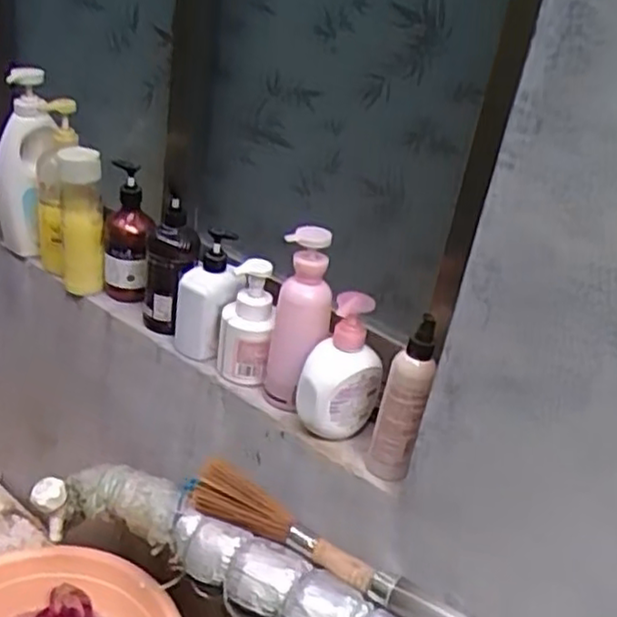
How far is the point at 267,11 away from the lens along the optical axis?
852 mm

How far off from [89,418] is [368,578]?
0.55 m

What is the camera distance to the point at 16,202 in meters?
1.12

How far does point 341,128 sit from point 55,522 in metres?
0.65

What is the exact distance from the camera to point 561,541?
68.8 centimetres

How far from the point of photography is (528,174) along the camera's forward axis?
57.9 cm

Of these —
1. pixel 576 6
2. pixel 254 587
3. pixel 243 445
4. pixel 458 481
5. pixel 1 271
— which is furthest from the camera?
pixel 1 271

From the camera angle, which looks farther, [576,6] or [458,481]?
[458,481]

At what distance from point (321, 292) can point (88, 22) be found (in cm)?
57.6

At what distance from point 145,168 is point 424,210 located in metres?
0.46

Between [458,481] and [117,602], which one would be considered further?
[117,602]

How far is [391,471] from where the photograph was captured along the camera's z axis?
0.80 meters

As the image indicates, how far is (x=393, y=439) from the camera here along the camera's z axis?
783 mm

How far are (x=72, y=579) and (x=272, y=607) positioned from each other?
1.463 ft

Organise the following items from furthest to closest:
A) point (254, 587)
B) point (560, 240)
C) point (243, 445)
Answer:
point (243, 445) > point (254, 587) > point (560, 240)

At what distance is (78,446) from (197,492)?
1.200ft

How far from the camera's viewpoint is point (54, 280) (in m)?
1.11

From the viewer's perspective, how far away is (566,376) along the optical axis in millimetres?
616

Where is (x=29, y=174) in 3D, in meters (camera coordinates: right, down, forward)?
(-0.424, -0.204, 1.090)

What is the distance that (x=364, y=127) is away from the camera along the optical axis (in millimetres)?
836

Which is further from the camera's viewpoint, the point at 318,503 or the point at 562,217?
the point at 318,503

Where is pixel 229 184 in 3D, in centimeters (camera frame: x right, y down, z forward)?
(-11.0, -17.4, 100.7)

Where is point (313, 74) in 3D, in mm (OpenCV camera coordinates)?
(5, -282, 873)
